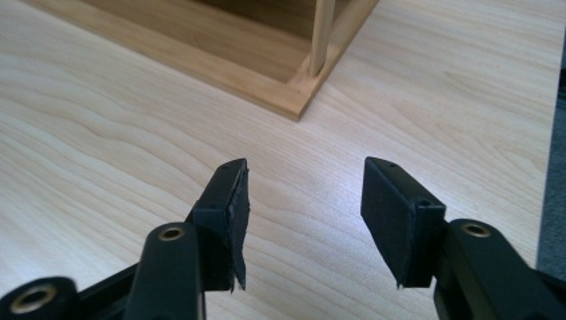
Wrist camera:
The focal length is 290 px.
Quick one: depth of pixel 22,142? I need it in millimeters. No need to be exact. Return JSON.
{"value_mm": 200}
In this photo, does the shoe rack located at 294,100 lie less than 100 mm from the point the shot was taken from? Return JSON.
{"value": false}
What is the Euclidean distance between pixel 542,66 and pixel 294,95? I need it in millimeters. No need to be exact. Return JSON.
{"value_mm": 209}
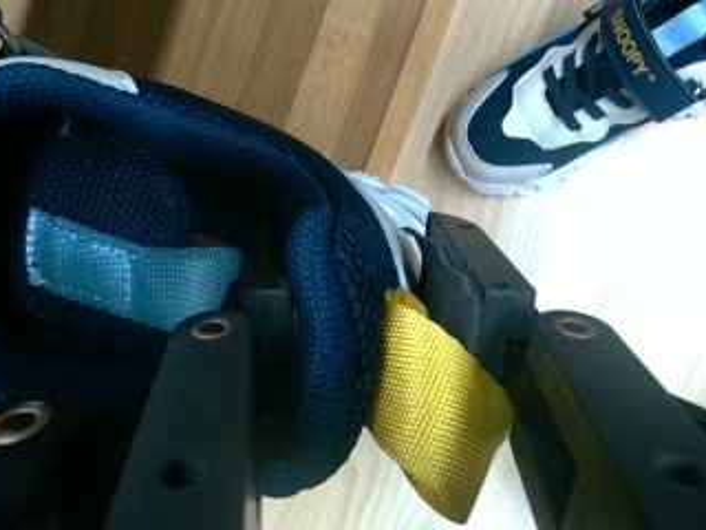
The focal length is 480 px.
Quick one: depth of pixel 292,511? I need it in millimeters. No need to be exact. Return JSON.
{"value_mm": 394}
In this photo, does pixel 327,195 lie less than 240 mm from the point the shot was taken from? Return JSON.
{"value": true}
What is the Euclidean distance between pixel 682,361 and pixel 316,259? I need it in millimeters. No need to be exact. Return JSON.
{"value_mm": 358}
